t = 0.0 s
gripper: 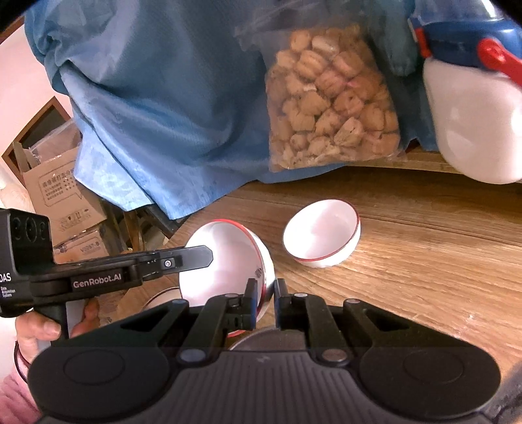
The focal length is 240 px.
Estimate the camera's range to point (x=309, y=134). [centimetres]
Roughly 23.6 cm.
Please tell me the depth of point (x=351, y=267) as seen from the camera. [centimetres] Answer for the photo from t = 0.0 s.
Roughly 24.5 cm.
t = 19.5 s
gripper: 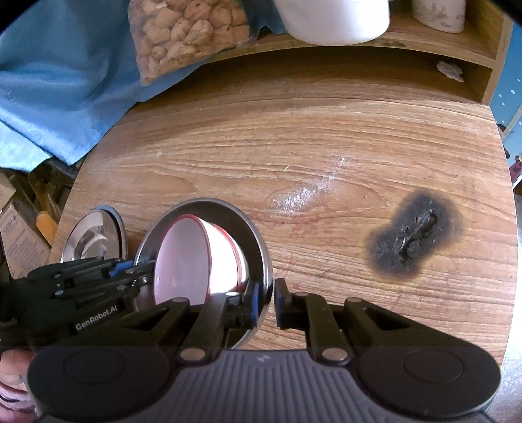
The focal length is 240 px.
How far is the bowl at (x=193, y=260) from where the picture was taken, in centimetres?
Roughly 14.7 cm.
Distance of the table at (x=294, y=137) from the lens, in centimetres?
Roughly 23.7 cm.
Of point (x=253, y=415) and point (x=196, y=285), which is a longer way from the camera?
Point (x=196, y=285).
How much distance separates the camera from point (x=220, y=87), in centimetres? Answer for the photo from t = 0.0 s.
Roughly 33.4 cm.
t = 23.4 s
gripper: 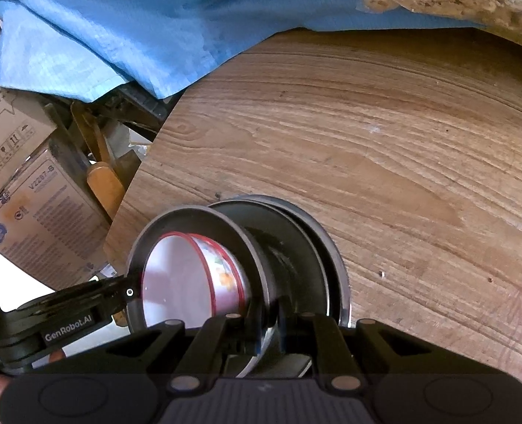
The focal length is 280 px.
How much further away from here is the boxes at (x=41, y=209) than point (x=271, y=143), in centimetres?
Roughly 8.8 cm.
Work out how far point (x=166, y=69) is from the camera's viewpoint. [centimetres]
Roughly 31.6 cm.
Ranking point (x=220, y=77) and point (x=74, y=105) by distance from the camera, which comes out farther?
Point (x=74, y=105).
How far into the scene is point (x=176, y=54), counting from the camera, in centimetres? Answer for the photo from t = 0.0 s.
Roughly 27.4 cm.
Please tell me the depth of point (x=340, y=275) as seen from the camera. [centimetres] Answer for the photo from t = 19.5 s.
Roughly 18.0 cm.
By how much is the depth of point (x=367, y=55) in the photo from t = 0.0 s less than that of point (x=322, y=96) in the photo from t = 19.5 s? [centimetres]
6.0 cm.
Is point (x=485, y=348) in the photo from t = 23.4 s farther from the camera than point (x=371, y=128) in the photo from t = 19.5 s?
No.
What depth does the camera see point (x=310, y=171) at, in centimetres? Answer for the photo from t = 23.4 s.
Roughly 23.2 cm.
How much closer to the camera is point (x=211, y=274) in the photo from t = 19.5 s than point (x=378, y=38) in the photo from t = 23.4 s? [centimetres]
11.7 cm.
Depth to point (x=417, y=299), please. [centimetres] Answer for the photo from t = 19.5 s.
Roughly 15.1 cm.
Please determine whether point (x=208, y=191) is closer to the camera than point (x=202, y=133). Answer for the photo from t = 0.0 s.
No.
